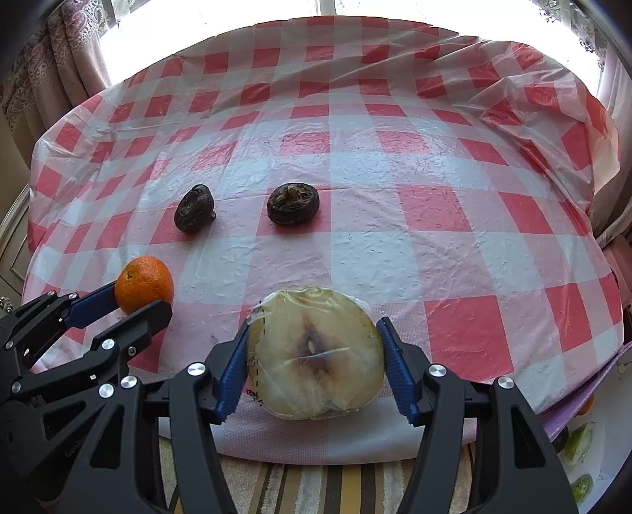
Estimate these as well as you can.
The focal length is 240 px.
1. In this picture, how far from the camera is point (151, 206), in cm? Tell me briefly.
About 22.0 cm.
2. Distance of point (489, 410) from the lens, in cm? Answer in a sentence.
The depth is 5.5 cm.
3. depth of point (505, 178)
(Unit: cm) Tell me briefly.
Maybe 20.0 cm.
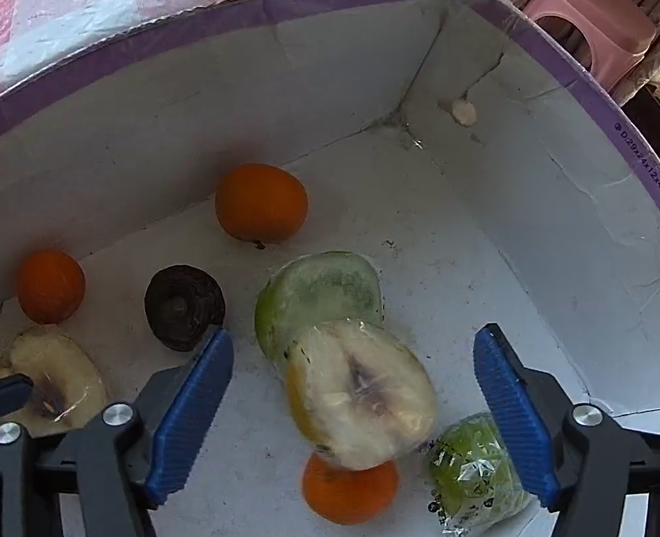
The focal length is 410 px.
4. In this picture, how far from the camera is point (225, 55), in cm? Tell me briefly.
About 14.0 cm.
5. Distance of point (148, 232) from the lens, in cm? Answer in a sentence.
The depth is 20.6 cm.
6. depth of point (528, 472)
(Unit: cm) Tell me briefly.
Maybe 7.0 cm.
